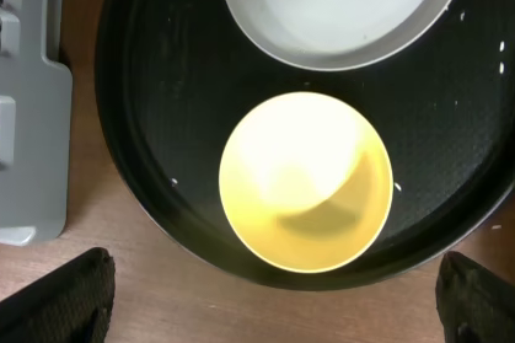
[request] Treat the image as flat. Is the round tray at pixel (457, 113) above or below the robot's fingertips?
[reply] The round tray at pixel (457, 113) appears above the robot's fingertips in the image.
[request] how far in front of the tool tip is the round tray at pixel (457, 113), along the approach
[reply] The round tray at pixel (457, 113) is 0.188 meters ahead.
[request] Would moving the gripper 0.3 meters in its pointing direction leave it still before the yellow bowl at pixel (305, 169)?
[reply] No
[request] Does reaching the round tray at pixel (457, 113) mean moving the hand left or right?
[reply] Pretty sure it's right.
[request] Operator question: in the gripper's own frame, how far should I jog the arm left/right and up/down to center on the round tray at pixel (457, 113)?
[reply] The sideways and vertical offset from the gripper's axis to the round tray at pixel (457, 113) is 0.129 meters right and 0.039 meters down.
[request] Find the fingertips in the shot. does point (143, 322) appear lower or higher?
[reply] Point (143, 322) is lower in the shot.
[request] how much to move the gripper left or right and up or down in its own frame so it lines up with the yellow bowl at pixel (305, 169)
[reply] To line the gripper up with the yellow bowl at pixel (305, 169) in its own frame, it should move 0.023 meters right and 0.087 meters down.
